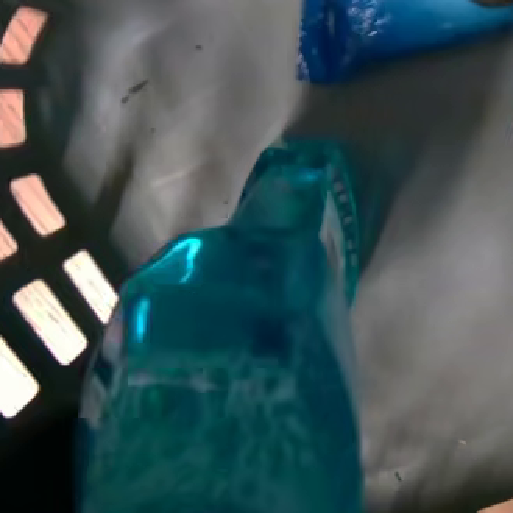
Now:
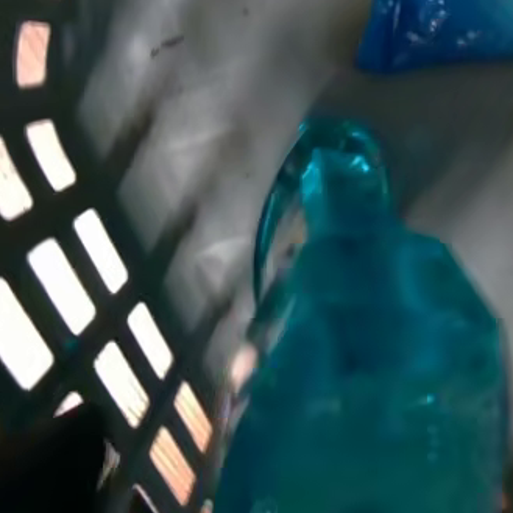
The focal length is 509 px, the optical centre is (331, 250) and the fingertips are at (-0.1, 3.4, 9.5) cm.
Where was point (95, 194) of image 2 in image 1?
[87, 237]
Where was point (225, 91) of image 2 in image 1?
[194, 125]
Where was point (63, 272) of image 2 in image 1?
[54, 311]
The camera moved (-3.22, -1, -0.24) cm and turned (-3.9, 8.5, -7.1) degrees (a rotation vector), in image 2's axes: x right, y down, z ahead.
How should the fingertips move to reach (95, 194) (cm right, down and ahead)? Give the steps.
Match in image 1: (87, 237)
Lens distortion: small
Corrected for the turn = (87, 237) rotated by (3.9, -8.5, 7.1) degrees = (-9, 162)
Disparity in x = -9 − 95 = -104 px
Pixels from centre = -9 − 331 = -340 px
Depth = (focal length × move right − pixels from centre × move ahead) ÷ disparity = (509 × (-3.22) − (-340) × (-0.24)) ÷ (-104) = (-1638.98 − 81.6) ÷ (-104) = -1720.58 ÷ (-104) = 16.5 cm
Right of the camera = (x − centre x) × depth ÷ focal length = (95 − 331) × 16.5 ÷ 509 = -7.7 cm
Down from the camera = (y − centre y) × depth ÷ focal length = (194 − 250) × 16.5 ÷ 509 = -1.8 cm
From the fingertips = (right, down, depth) − fingertips = (-7.7, -1.8, 16.5) − (-0.1, 3.4, 9.5) = (-7.6, -5.2, 7.0) cm
Between the fingers? no
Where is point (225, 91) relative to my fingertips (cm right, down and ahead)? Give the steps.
Match in image 1: (194, 125)
Lens distortion: small
Corrected for the turn = (194, 125) rotated by (3.9, -8.5, 7.1) degrees = (126, 58)
Disparity in x = 126 − 225 = -99 px
Pixels from centre = 126 − 331 = -205 px
Depth = (focal length × move right − pixels from centre × move ahead) ÷ disparity = (509 × (-3.22) − (-205) × (-0.24)) ÷ (-99) = (-1638.98 − 49.2) ÷ (-99) = -1688.18 ÷ (-99) = 17.1 cm
Right of the camera = (x − centre x) × depth ÷ focal length = (225 − 331) × 17.1 ÷ 509 = -3.6 cm
Down from the camera = (y − centre y) × depth ÷ focal length = (91 − 250) × 17.1 ÷ 509 = -5.3 cm
From the fingertips = (right, down, depth) − fingertips = (-3.6, -5.3, 17.1) − (-0.1, 3.4, 9.5) = (-3.5, -8.7, 7.6) cm
Between the fingers? no
